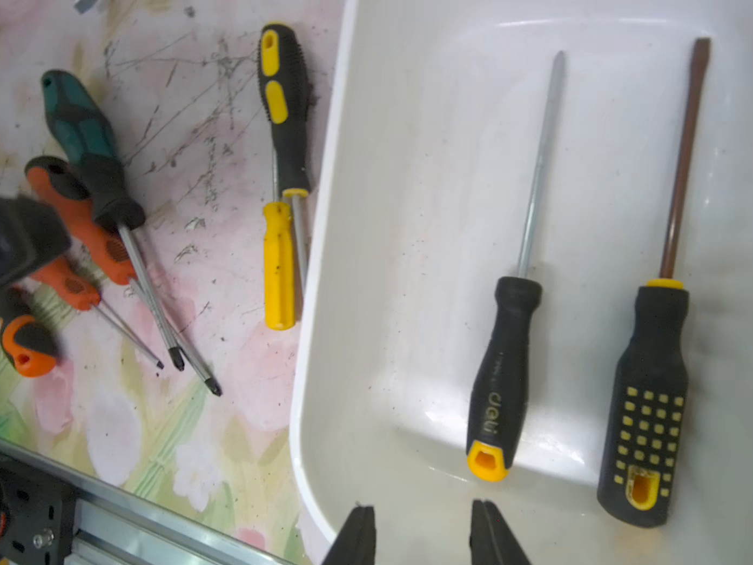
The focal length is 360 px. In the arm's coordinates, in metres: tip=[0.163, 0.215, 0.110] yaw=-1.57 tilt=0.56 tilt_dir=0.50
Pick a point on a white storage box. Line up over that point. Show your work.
White storage box: pixel (322, 281)
Going straight down, the gripper lands at: (467, 438)
Offset right in the image ≈ -0.050 m
Offset up in the image ≈ 0.064 m
Image right, in the arm's axes = (cos(yaw), sin(yaw)) = (cos(-1.57), sin(-1.57)) = (0.001, -1.000)
Image up, in the arm's axes = (-sin(yaw), cos(yaw)) = (1.000, 0.001)
Move = offset right * image right + offset up * image up = -0.050 * (0.001, -1.000) + 0.064 * (1.000, 0.001) = (0.064, 0.050) m
New position = tip + move = (0.163, 0.215) + (0.064, 0.050) = (0.227, 0.265) m
Distance to move = sqrt(0.064^2 + 0.050^2) = 0.081 m
Lined up to begin with (within 0.02 m)? 0.081 >= 0.02, so no
